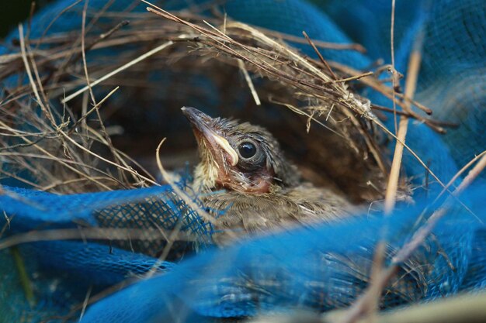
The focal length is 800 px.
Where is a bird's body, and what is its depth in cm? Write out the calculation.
Pixel: (282, 203)
Edges: (182, 110), (415, 300)
Size in the image = sqrt((415 - 182)**2 + (300 - 110)**2) = 301 px
True size ~ 8.5 cm
Distance = focal length * true size / size in the image = 800 * 8.5 / 301 = 22.6 cm
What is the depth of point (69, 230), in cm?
18.9
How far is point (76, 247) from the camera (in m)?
0.194
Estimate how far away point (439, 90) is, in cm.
24.0
